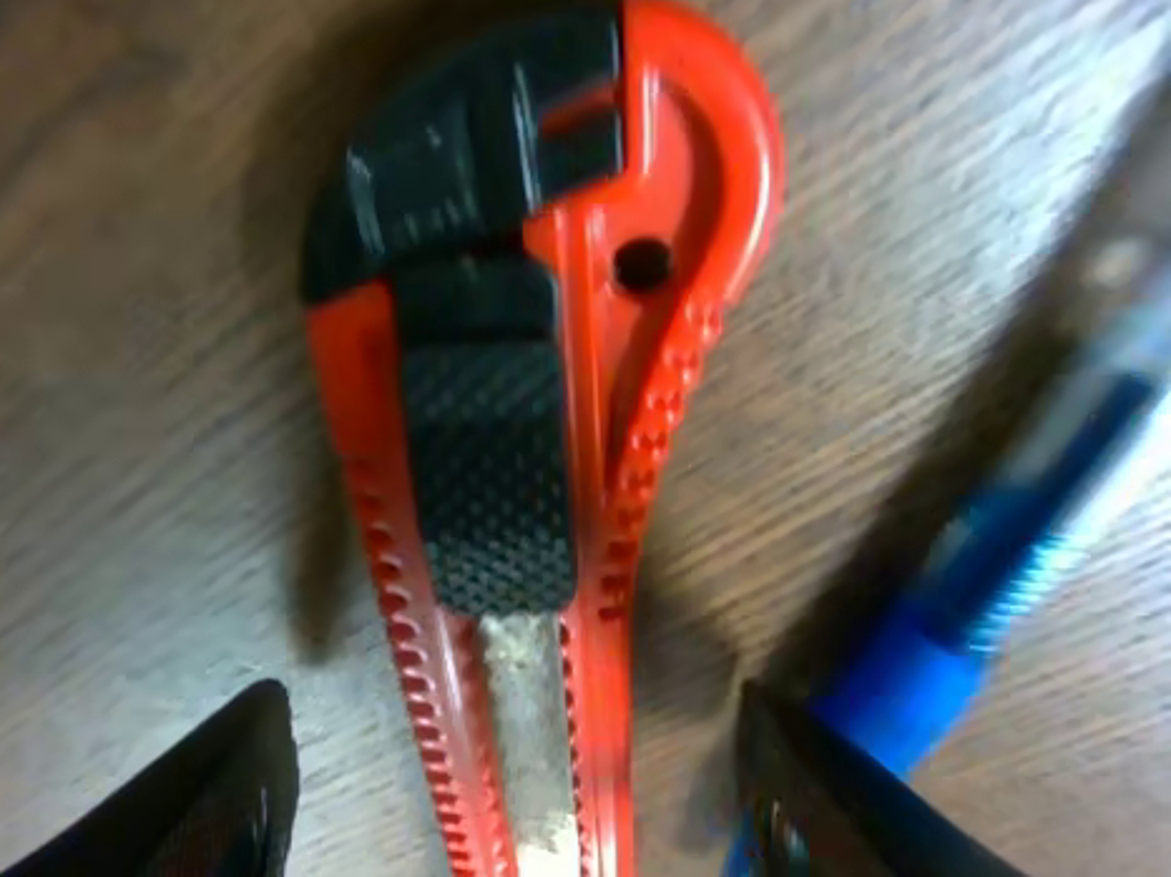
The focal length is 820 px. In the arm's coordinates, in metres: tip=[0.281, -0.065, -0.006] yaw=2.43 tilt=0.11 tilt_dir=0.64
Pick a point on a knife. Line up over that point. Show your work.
Knife: at (528, 403)
Spot straight below the gripper: (518, 721)
Error right in the image ≈ 0.001 m
Error up in the image ≈ 0.047 m
Image right, in the arm's axes = (cos(yaw), sin(yaw)) = (cos(2.43), sin(2.43)) = (-0.757, 0.653)
Image up, in the arm's axes = (-sin(yaw), cos(yaw)) = (-0.653, -0.757)
Move = error right · image right + error up · image up = 0.001 · (-0.757, 0.653) + 0.047 · (-0.653, -0.757) = (-0.031, -0.035) m
Goal = tip + move = (0.281, -0.065) + (-0.031, -0.035) = (0.250, -0.100) m
Distance to move = √((-0.031)² + (-0.035)²) = 0.047 m
Lined up before moving (within 0.02 m)? 0.047 ≥ 0.02, so no
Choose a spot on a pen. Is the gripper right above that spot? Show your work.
Pen: at (1031, 551)
Spot straight below the gripper: (518, 721)
Error right in the image ≈ 0.051 m
Error up in the image ≈ 0.027 m
Image right, in the arm's axes = (cos(yaw), sin(yaw)) = (cos(2.43), sin(2.43)) = (-0.757, 0.653)
Image up, in the arm's axes = (-sin(yaw), cos(yaw)) = (-0.653, -0.757)
Move = error right · image right + error up · image up = 0.051 · (-0.757, 0.653) + 0.027 · (-0.653, -0.757) = (-0.056, 0.013) m
Goal = tip + move = (0.281, -0.065) + (-0.056, 0.013) = (0.225, -0.052) m
Distance to move = √((-0.056)² + 0.013²) = 0.057 m
Lined up (within 0.02 m)? 0.057 ≥ 0.02, so no
